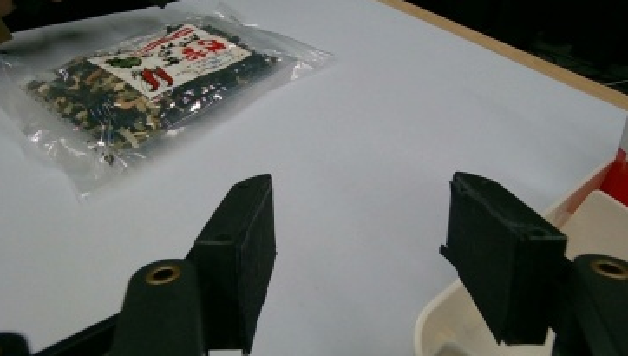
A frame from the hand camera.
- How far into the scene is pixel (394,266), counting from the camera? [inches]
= 9.0
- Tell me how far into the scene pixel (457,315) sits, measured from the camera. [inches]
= 7.0
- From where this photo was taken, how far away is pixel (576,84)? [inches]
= 16.4
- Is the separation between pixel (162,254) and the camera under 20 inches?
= Yes
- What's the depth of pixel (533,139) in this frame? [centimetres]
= 31.9
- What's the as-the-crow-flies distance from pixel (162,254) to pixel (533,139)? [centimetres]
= 30.8
